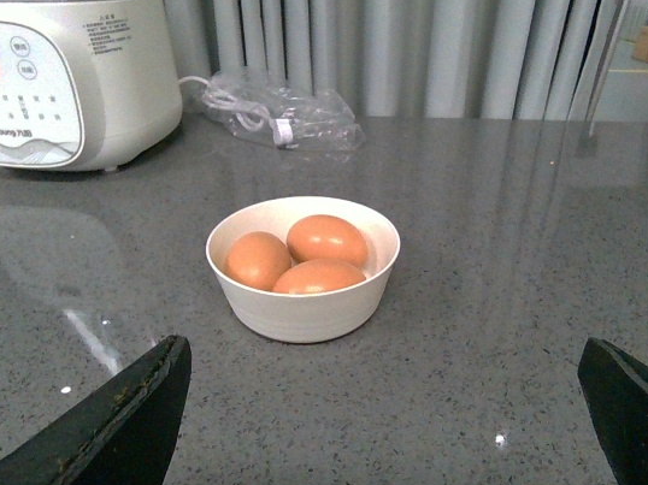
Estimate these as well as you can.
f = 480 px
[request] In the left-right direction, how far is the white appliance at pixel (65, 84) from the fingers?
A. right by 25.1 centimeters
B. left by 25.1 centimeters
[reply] B. left by 25.1 centimeters
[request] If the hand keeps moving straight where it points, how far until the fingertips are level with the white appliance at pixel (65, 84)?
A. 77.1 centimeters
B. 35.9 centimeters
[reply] B. 35.9 centimeters
